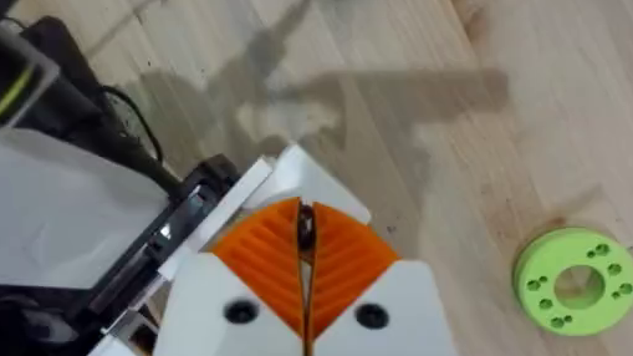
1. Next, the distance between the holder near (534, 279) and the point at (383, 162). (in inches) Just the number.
5.8
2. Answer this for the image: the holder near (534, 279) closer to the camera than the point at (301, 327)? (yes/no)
No.
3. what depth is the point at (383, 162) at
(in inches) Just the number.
14.8
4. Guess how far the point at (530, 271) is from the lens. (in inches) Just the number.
14.3
